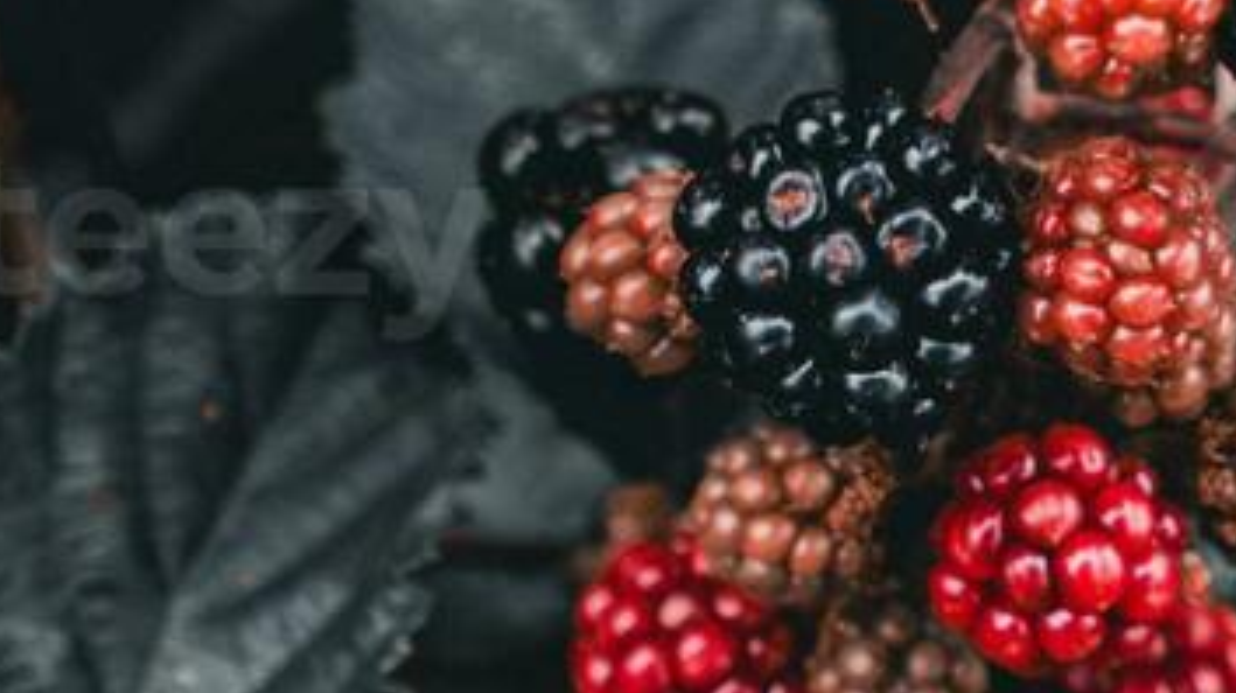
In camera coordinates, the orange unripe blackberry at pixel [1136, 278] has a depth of 8.0 inches.
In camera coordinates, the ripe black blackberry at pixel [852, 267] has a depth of 7.9 inches.
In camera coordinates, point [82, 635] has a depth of 9.9 inches.
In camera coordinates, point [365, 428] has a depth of 10.1 inches.
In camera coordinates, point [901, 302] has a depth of 7.9 inches.
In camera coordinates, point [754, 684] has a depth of 9.2 inches.
